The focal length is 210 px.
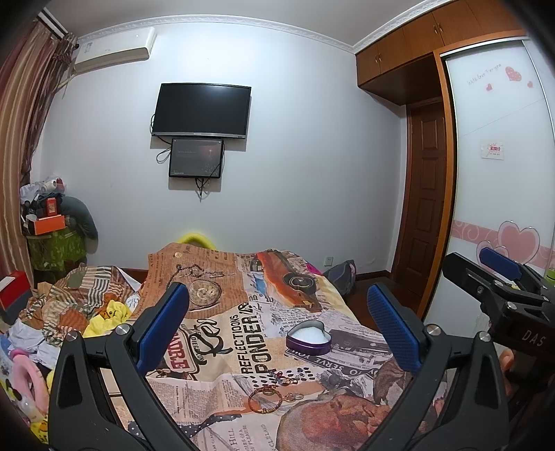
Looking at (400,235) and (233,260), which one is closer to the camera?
(233,260)

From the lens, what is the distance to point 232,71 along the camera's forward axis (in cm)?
139.3

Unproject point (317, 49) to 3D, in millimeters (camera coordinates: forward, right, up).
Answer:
(1533, 386, 1695)

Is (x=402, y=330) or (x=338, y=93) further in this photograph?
(x=338, y=93)

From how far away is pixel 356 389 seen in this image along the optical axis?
0.259 metres

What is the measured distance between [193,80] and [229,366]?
1816mm

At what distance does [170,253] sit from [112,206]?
3.378 feet

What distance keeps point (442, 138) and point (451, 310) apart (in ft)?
5.066

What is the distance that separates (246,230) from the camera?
5.559 ft

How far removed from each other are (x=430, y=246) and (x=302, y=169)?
1441 millimetres

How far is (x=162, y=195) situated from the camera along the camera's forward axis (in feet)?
4.735

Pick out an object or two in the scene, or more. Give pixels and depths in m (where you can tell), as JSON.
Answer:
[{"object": "newspaper-print patchwork bedspread", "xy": [243, 333], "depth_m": 0.451}, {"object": "orange-gold bangle", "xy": [264, 400]}]

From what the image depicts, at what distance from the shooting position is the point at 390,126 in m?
1.922

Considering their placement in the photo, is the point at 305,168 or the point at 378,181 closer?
the point at 305,168

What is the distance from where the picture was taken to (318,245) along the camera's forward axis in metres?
1.923

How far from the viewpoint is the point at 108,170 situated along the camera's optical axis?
1.253 meters

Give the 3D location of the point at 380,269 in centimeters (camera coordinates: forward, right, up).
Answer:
(226.4, 121.2, -53.1)

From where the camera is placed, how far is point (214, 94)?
1.339m
